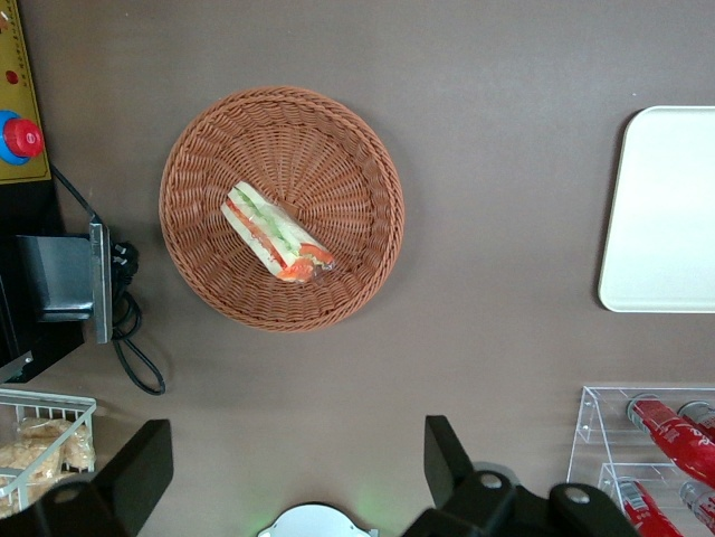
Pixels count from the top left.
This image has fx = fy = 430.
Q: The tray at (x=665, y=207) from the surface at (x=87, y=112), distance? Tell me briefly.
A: About 746 millimetres apart.
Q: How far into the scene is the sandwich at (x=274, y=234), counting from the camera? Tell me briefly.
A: That's 474 millimetres.
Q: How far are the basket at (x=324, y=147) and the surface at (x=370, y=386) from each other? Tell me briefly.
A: Roughly 346 millimetres in a straight line.
